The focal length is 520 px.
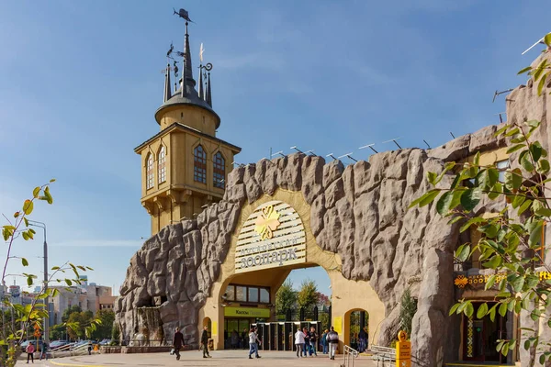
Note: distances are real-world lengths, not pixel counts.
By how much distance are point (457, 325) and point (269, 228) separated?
13864 millimetres

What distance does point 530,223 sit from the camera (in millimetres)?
3123

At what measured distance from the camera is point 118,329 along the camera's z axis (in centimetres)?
3959

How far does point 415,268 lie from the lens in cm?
2298

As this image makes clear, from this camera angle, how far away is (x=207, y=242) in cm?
3609

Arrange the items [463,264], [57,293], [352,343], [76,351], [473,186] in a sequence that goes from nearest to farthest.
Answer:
[473,186], [57,293], [463,264], [352,343], [76,351]

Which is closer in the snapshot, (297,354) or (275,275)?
(297,354)

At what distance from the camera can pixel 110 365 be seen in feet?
74.2

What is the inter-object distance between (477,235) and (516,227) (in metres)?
20.5

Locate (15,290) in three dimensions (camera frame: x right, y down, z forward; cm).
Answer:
(-277, 114, 551)

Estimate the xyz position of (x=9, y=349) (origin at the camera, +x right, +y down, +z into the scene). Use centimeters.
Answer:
(-258, 161, 502)

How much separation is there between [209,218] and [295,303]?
20.7 m

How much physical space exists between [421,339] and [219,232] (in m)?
19.1

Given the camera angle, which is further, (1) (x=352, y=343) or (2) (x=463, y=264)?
(1) (x=352, y=343)

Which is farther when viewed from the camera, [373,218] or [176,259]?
[176,259]

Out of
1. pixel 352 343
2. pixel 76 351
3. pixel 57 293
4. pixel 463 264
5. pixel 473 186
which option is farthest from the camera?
pixel 76 351

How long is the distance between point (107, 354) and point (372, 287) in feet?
59.2

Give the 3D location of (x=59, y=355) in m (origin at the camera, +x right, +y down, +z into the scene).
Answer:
(-15.34, 12.21, 36.78)

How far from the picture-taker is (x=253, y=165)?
34094 mm

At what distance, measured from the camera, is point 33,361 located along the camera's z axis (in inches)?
1094

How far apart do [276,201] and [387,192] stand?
8.07 metres

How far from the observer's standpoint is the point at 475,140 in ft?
76.1

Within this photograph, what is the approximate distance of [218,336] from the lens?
3403 cm
